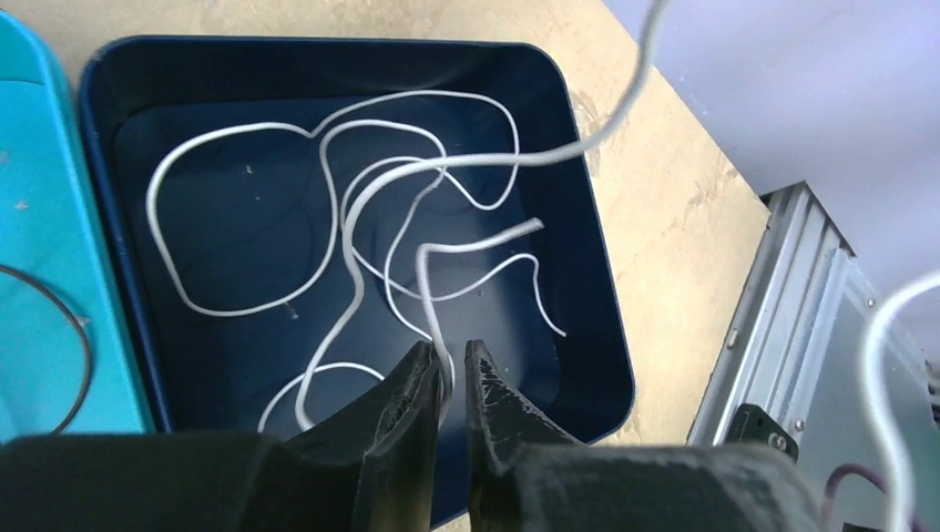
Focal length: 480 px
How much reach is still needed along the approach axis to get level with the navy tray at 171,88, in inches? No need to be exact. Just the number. 3
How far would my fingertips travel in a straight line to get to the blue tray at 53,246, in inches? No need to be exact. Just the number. 6
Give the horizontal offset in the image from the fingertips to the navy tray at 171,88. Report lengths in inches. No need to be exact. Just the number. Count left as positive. 4
